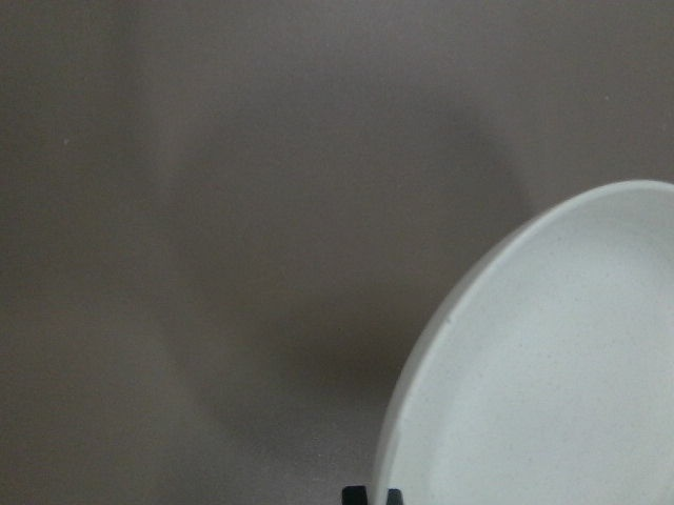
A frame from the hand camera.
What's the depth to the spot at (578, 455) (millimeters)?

Close to 201 mm.

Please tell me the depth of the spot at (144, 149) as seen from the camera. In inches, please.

8.4 in.

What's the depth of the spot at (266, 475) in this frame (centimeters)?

It's 24.8 cm away.

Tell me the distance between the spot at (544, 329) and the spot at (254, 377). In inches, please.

Approximately 5.3 in.

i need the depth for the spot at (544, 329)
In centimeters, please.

18.9 cm or so.

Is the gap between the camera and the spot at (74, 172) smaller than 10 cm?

No

